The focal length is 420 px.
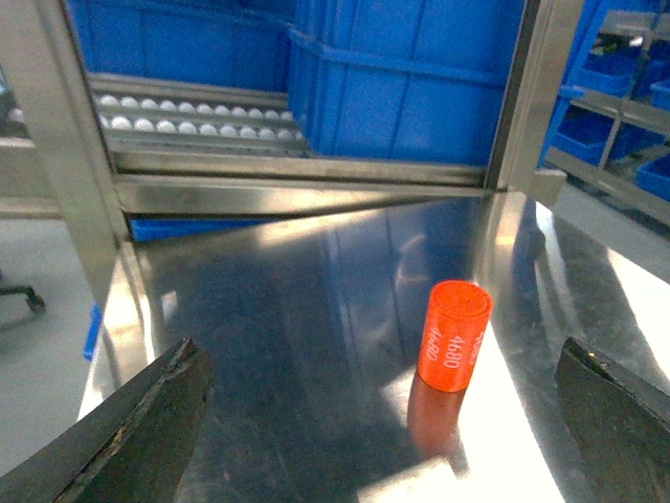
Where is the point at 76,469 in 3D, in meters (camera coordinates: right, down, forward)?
(-0.039, 0.031, 0.061)

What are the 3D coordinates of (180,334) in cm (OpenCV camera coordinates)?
(-15.8, 7.2, 40.9)

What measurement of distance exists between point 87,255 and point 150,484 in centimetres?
56.4

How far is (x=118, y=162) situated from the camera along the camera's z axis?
0.560 metres

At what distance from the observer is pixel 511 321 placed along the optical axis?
44.7cm

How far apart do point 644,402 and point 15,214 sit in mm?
688

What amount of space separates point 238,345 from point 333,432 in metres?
0.129

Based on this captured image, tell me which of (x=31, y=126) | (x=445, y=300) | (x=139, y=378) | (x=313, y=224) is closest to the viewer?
(x=139, y=378)

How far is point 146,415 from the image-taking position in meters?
0.073

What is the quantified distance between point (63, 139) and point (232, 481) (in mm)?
420

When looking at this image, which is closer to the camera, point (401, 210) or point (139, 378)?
point (139, 378)

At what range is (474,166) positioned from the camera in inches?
29.08

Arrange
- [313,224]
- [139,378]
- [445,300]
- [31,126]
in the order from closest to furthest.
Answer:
[139,378] < [445,300] < [31,126] < [313,224]

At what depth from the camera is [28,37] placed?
41.3 cm

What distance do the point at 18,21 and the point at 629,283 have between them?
2.377ft

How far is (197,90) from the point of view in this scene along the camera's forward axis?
95.4 cm

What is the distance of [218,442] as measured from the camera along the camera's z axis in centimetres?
30.8

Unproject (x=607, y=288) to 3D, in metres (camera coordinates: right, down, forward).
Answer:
(0.321, 0.034, 0.504)

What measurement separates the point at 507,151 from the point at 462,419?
479 mm

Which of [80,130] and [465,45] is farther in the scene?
[465,45]

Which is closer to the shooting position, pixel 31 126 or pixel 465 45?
pixel 31 126

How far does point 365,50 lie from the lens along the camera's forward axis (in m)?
0.623

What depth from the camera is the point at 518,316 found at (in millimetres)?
453
